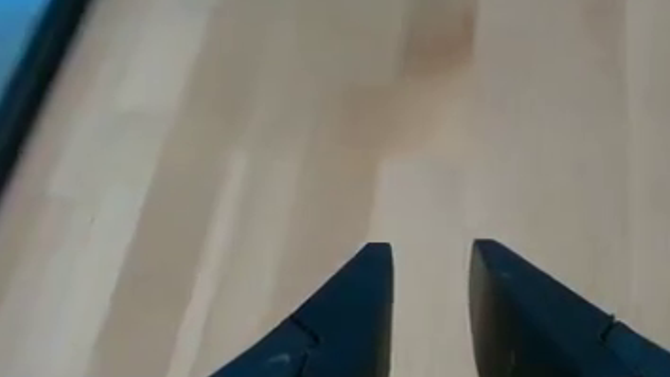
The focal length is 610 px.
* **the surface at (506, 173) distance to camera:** 34.2 cm
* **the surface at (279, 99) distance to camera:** 39.4 cm
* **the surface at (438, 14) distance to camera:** 39.9 cm
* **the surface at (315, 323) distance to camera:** 7.4 cm
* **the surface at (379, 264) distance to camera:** 9.5 cm
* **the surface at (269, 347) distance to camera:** 6.8 cm
